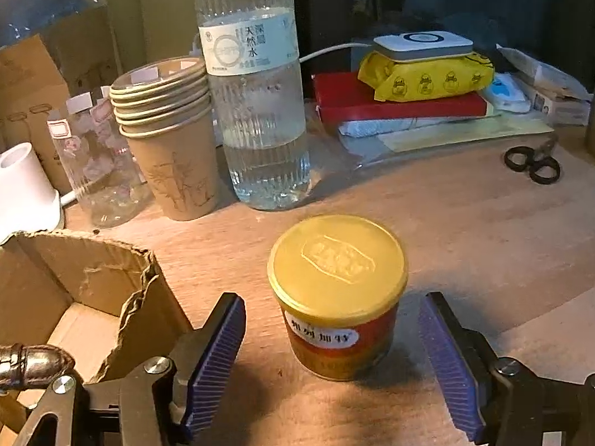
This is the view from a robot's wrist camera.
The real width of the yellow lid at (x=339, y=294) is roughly 55 millimeters.
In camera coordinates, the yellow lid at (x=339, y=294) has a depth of 123 millimeters.
